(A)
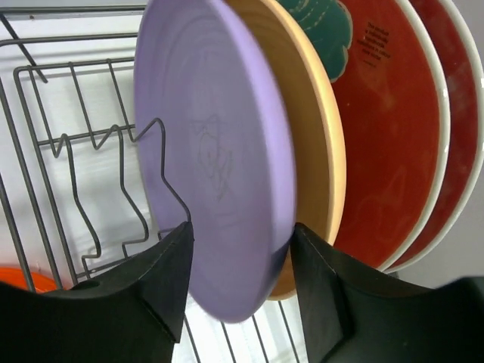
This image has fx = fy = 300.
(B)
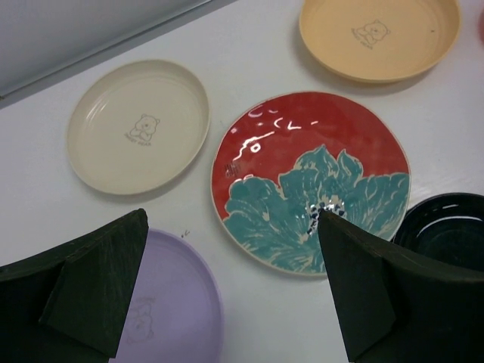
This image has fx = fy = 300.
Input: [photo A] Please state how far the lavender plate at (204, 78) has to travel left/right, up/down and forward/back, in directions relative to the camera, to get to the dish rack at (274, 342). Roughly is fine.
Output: Right: 52 millimetres / down: 220 millimetres / forward: 148 millimetres
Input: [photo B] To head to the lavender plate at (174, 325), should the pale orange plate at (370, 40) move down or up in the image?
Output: Down
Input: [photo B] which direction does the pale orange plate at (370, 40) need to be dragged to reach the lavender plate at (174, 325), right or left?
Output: Left
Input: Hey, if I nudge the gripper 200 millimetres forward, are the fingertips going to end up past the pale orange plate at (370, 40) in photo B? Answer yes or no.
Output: No
